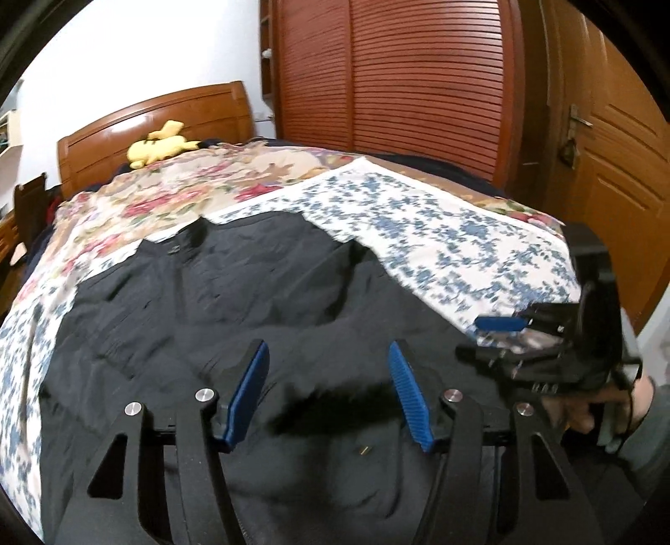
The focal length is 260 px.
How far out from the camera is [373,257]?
342 mm

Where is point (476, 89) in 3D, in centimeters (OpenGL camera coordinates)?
(43.5, 56.4, -50.5)

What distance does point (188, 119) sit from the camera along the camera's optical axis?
4.181 feet

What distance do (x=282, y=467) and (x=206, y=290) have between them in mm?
264

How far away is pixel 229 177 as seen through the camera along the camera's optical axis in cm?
84.4

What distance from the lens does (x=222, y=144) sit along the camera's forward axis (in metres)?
1.355

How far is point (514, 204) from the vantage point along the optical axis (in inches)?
19.07

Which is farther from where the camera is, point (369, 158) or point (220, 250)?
point (369, 158)

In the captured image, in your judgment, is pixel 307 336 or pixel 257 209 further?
pixel 257 209

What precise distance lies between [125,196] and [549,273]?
4.846ft

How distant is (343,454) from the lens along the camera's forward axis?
6.17 inches

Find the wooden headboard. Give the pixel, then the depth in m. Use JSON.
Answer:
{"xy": [159, 126], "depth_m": 1.175}

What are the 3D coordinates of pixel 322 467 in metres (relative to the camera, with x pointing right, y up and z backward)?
(-0.004, -0.129, -0.148)

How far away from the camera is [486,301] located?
0.293m

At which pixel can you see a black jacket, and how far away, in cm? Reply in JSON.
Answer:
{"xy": [235, 294], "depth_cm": 33.0}

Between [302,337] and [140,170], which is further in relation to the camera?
[140,170]

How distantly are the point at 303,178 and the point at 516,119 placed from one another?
0.669 meters

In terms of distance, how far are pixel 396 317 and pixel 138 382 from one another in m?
0.292

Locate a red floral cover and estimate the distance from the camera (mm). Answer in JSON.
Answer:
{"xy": [168, 197], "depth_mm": 772}

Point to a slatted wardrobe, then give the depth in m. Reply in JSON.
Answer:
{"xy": [419, 76], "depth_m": 0.622}

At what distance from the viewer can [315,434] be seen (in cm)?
16.9
